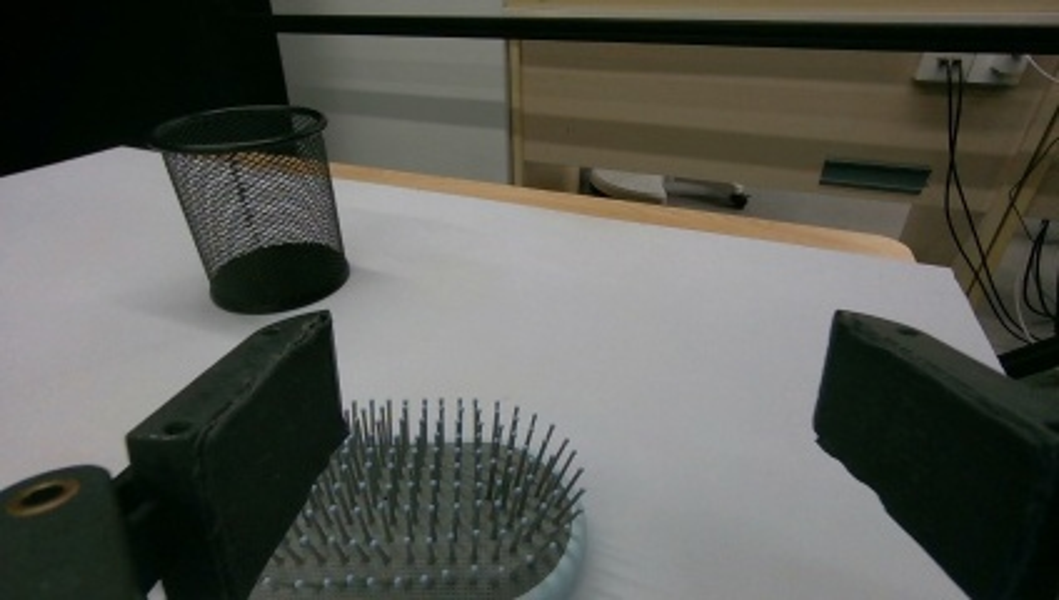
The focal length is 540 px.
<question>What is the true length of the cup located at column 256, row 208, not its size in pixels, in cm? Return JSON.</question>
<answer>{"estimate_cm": 12.5}</answer>
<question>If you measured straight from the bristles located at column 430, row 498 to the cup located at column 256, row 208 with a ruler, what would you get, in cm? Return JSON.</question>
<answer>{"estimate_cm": 18.4}</answer>
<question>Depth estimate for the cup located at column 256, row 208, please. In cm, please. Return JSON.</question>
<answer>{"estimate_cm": 28.2}</answer>
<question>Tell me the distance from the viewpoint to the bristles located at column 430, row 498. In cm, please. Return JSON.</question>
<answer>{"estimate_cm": 18.9}</answer>
